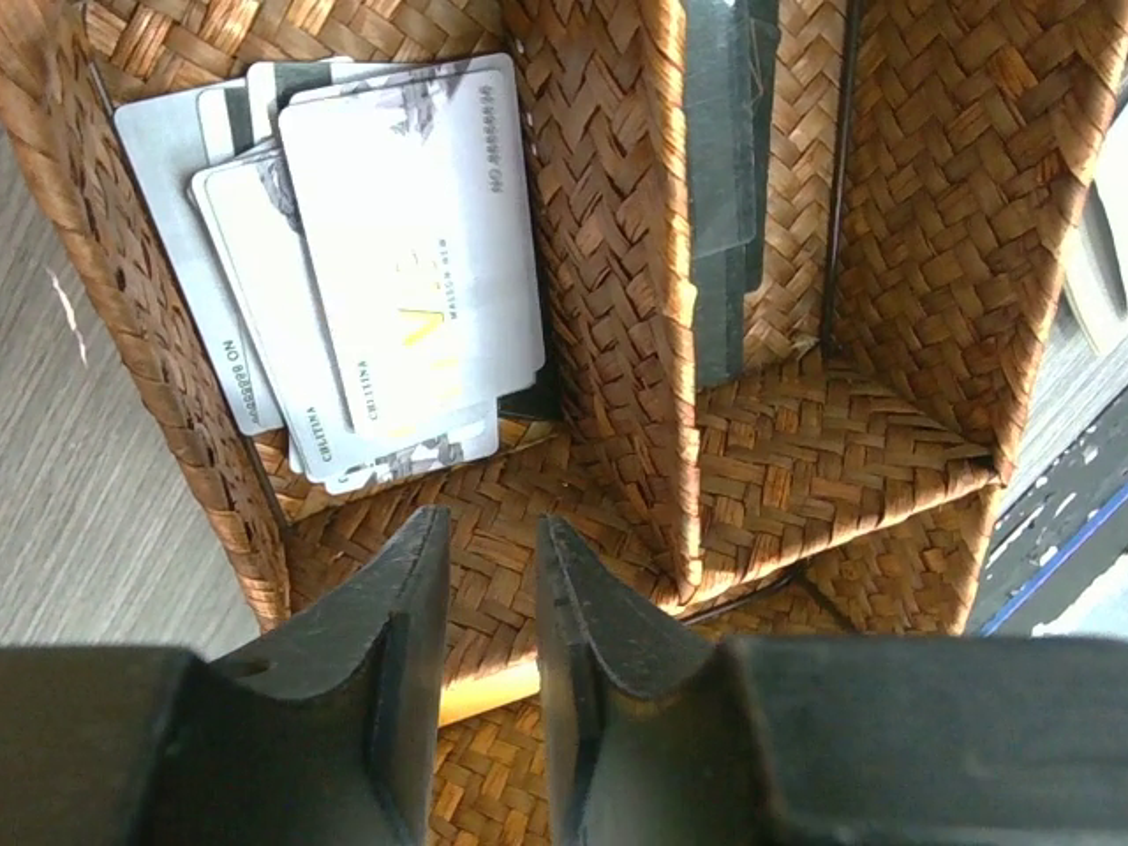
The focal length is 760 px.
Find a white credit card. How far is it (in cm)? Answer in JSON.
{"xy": [155, 122], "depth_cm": 16.5}
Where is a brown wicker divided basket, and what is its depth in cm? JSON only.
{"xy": [825, 467], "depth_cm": 21.2}
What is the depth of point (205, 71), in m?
0.17
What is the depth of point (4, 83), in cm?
9.4
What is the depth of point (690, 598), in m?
0.18
